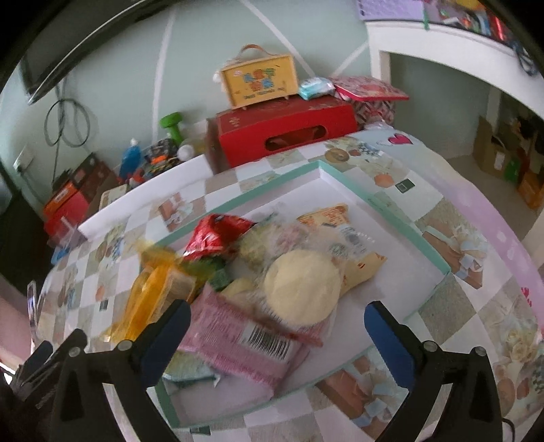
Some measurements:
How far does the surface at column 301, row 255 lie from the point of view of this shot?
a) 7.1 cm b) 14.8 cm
b
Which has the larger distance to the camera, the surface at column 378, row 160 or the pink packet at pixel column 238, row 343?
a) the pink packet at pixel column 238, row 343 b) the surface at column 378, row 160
b
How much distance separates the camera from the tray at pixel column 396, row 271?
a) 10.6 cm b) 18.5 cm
b
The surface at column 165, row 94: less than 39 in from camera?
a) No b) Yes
b
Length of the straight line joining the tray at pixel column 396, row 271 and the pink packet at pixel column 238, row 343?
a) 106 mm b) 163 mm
b
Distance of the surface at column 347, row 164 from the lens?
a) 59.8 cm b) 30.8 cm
b
